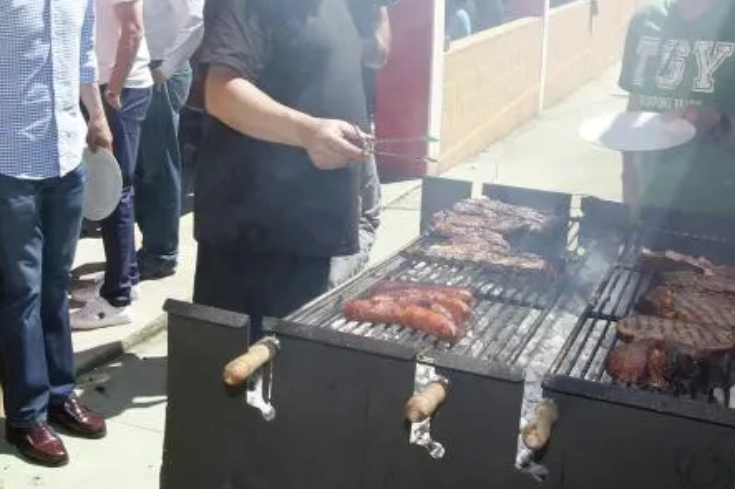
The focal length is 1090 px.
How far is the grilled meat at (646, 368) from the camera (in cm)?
281.1
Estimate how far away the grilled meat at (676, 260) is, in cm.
365.8
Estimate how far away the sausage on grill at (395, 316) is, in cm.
306.6
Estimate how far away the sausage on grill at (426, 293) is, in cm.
331.4
